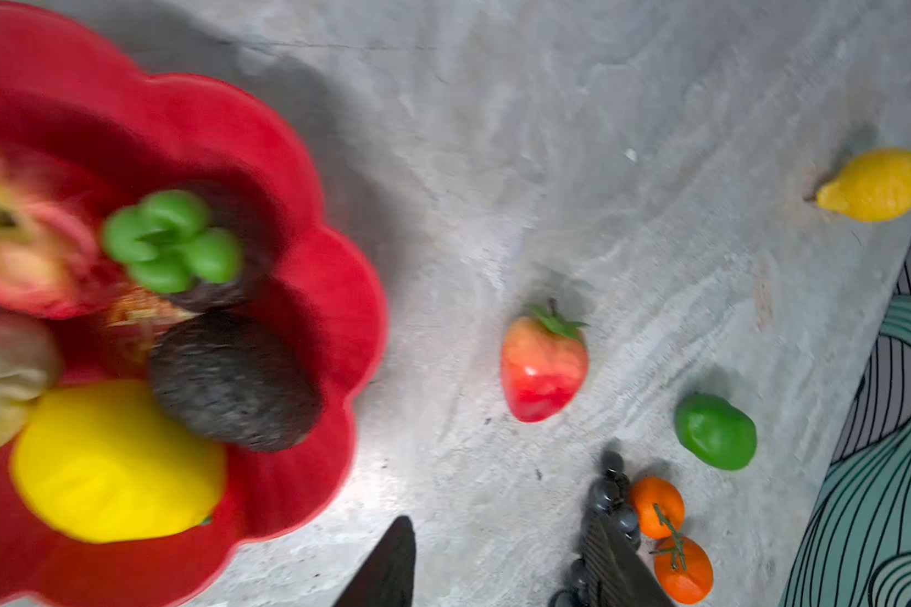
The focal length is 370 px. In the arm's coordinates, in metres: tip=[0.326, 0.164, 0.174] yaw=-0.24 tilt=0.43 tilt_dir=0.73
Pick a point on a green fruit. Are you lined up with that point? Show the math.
Green fruit: at (714, 430)
Spot straight below the gripper: (435, 372)
Error right in the image ≈ 0.199 m
Error up in the image ≈ -0.045 m
Image right, in the arm's axes = (cos(yaw), sin(yaw)) = (cos(-0.24), sin(-0.24)) = (0.971, -0.238)
Image up, in the arm's axes = (-sin(yaw), cos(yaw)) = (0.238, 0.971)
Move = error right × image right + error up × image up = 0.199 × (0.971, -0.238) + (-0.045) × (0.238, 0.971) = (0.183, -0.091) m
Goal = tip + move = (0.326, 0.164) + (0.183, -0.091) = (0.509, 0.073) m
Distance to move = √(0.183² + (-0.091)²) = 0.204 m
Lined up (within 0.02 m)? 0.204 ≥ 0.02, so no
